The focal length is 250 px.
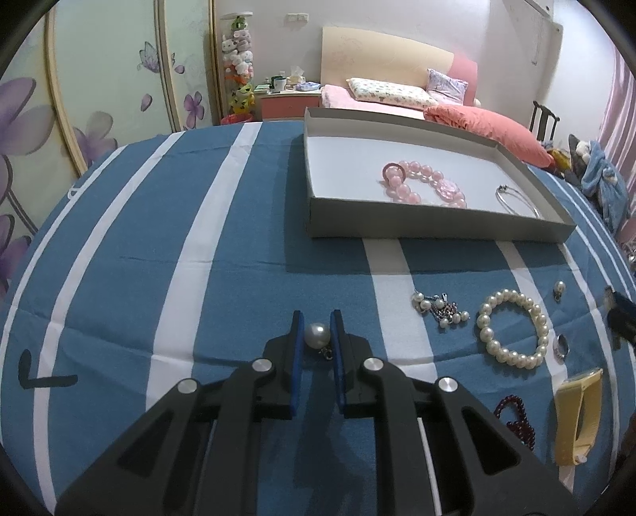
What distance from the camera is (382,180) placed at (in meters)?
0.222

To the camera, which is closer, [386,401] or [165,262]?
[386,401]

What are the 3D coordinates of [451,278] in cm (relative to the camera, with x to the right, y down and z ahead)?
(9.3, 1.3, 15.2)

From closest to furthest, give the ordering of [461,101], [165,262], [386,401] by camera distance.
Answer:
1. [386,401]
2. [165,262]
3. [461,101]

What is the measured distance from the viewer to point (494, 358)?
0.114 metres

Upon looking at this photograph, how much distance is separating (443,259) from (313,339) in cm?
11.3

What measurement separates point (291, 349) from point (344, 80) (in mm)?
2140

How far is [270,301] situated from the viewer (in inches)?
5.38

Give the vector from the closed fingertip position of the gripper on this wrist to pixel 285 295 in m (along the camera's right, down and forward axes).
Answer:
(-0.018, -0.014, 0.009)

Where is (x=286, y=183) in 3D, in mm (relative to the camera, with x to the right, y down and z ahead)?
(-28, -68, 212)

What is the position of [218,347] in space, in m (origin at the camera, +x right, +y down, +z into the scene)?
(-0.053, 0.047, 0.117)

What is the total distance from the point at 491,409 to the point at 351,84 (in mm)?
1977

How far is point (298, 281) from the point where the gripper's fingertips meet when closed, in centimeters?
2.9

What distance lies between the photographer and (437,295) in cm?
14.2

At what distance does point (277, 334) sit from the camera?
124 mm

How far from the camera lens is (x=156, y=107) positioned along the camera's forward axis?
869 millimetres

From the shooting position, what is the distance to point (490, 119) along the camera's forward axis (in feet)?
2.900

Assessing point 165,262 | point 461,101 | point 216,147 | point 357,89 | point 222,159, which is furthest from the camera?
point 461,101

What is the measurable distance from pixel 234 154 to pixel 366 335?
0.237 meters

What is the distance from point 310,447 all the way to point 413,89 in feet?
7.117

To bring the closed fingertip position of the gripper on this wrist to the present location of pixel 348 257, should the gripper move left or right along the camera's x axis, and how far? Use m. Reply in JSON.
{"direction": "right", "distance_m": 0.021}

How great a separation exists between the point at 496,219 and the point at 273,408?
7.82 inches

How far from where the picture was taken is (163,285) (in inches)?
5.44

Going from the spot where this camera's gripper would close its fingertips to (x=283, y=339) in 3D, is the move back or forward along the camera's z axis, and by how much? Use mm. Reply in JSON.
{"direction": "back", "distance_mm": 36}

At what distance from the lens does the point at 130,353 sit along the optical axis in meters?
0.106

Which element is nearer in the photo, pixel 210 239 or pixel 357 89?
pixel 210 239

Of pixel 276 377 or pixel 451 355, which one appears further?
pixel 451 355
